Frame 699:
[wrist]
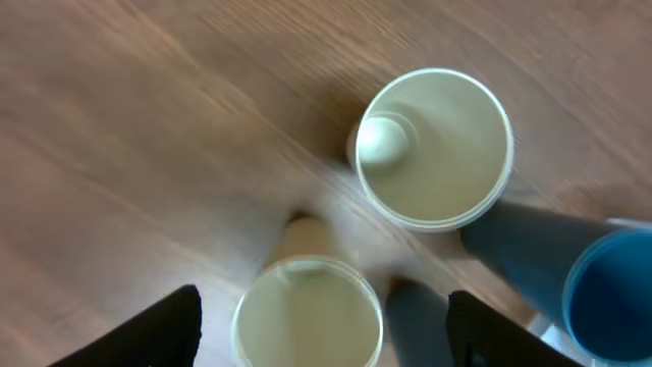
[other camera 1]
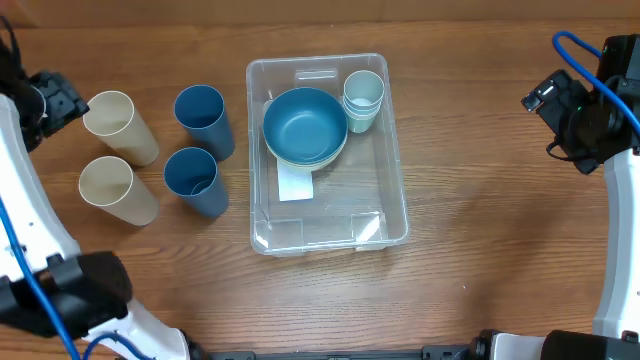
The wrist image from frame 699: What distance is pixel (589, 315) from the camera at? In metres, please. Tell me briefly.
I'd estimate 0.241 metres.
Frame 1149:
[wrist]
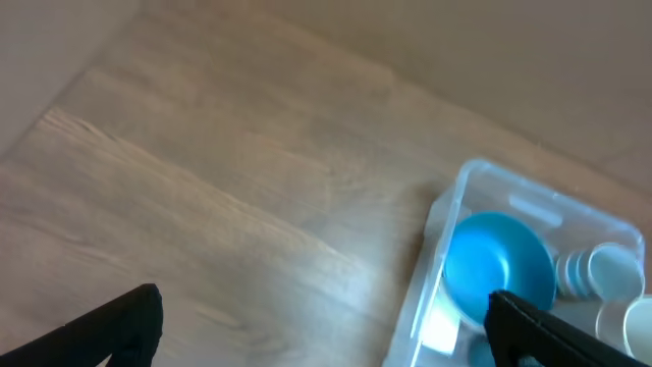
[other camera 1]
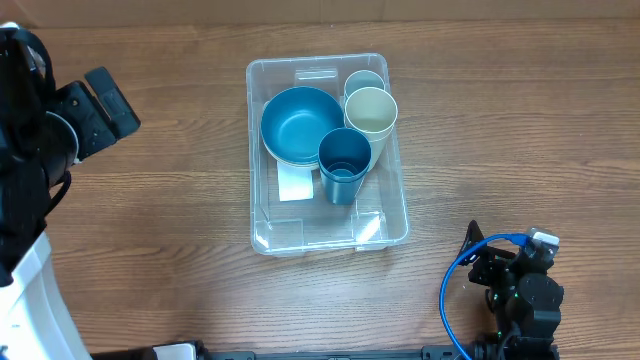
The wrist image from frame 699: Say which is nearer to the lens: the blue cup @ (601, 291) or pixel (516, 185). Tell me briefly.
The blue cup @ (601, 291).
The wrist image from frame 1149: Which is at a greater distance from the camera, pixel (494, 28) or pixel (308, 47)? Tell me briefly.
Pixel (308, 47), it's more distant.
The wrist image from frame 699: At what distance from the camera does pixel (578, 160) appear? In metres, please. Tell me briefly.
About 0.368 metres.
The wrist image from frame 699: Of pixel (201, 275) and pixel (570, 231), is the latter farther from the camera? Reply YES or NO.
NO
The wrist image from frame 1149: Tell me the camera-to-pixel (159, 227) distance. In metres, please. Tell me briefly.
I'd say 0.514 metres.
